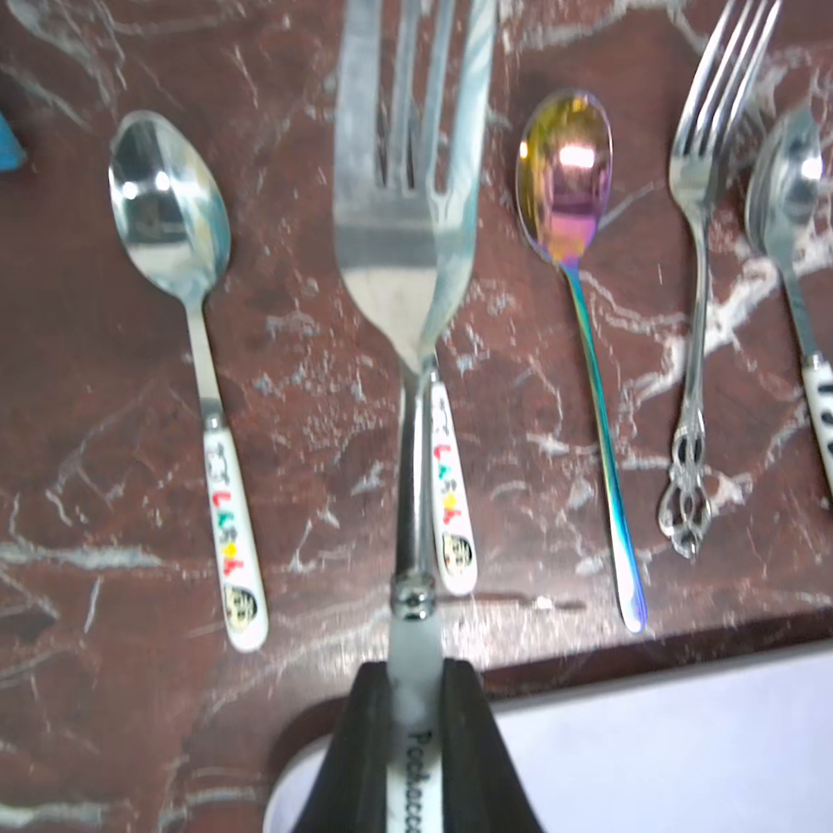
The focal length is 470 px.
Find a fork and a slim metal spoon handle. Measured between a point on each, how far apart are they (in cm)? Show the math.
Fork: at (726, 73), depth ≈ 19.2 cm
Slim metal spoon handle: at (624, 557), depth ≈ 21.0 cm
Difference in the image plane ≈ 19.4 cm
Depth difference = 21.0 − 19.2 = 1.8 cm
Total distance = √(difference in the image plane² + depth difference²) = √(19.4² + 1.8²) = 19.5 cm
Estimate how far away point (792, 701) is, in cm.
22.9
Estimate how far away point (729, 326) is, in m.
0.21
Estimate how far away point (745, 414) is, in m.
0.21
